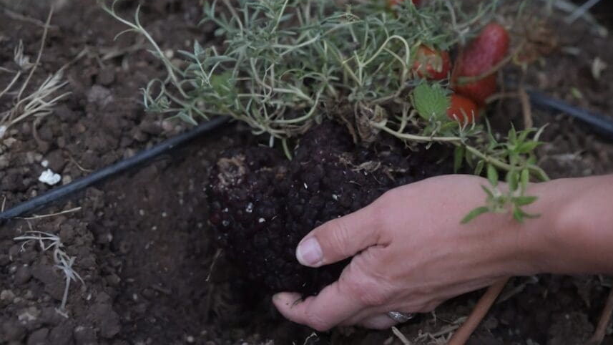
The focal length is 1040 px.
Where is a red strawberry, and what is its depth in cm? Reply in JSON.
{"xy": [480, 64], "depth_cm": 85.4}
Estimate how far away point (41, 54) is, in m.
0.853
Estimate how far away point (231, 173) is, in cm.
78.1
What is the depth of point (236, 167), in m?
0.784
